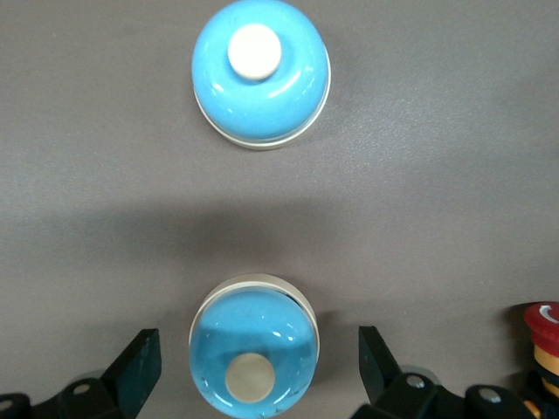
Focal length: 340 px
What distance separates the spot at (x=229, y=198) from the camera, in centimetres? 16.9 cm
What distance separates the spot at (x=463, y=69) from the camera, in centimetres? 16.2 cm
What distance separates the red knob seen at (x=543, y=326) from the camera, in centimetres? 15.0 cm
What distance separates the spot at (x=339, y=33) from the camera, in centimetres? 16.2 cm
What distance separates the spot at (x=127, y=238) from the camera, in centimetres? 17.1 cm
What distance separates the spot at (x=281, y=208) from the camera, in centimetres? 16.9 cm
